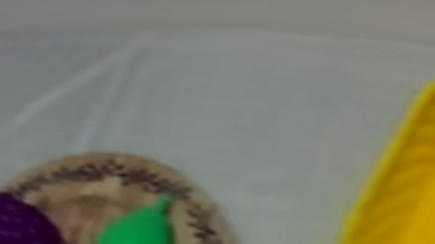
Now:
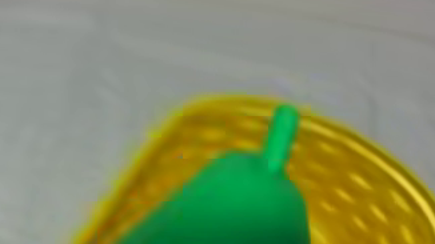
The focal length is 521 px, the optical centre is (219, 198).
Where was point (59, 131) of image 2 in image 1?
[317, 133]
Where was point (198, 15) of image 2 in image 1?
[406, 53]
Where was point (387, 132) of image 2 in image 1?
out of view
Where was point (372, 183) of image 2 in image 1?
out of view
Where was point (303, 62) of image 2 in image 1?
out of view
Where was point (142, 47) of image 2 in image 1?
[369, 75]
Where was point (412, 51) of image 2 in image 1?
out of view
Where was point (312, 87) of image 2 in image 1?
out of view
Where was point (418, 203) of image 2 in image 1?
out of view
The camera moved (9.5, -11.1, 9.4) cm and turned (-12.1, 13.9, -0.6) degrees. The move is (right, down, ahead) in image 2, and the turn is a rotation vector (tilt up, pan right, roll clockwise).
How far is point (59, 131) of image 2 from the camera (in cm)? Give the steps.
Same point in image 1: (317, 133)
Lens distortion: too large to triangulate
Estimated depth ≈ 36.8 cm
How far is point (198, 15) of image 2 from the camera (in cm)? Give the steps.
Same point in image 1: (406, 53)
Lens distortion: too large to triangulate
Estimated depth ≈ 41.2 cm
